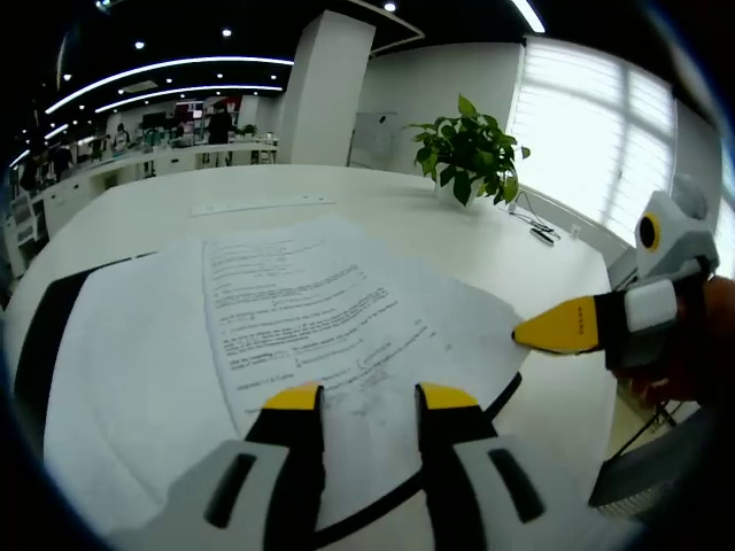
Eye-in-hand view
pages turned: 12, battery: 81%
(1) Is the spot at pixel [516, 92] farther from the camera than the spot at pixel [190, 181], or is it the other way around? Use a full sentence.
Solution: As for the spot at pixel [516, 92] and the spot at pixel [190, 181], the farther away is the spot at pixel [516, 92].
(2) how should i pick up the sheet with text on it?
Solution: pinch it gently by an edge and lift slowly so it doesn't crease or tear.
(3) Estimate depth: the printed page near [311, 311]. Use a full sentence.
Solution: In camera coordinates, the printed page near [311, 311] has a depth of 181 mm.
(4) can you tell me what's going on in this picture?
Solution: a gripper with yellow-tipped fingers is over some papers on a white table, with another yellow-tipped gripper at the right, a plant near a bright window and an office in the background.
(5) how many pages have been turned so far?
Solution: 12 pages
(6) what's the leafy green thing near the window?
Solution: it's a potted plant sitting on the table.
